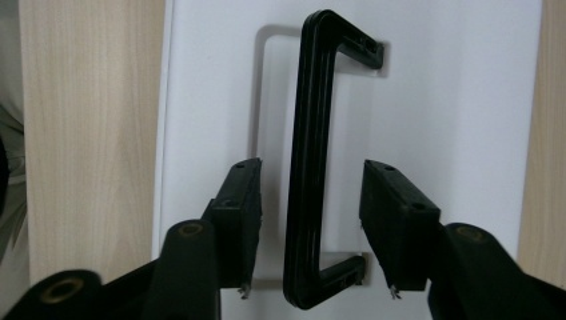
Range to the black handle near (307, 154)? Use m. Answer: 0.083m, roughly.
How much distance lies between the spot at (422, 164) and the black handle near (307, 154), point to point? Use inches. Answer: Approximately 2.3in.
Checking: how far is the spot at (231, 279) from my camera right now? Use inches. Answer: I'd say 2.9in.
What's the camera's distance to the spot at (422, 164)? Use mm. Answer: Roughly 116mm.
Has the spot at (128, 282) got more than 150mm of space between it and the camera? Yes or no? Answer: no
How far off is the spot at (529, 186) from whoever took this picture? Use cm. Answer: Somewhere near 32.8cm.
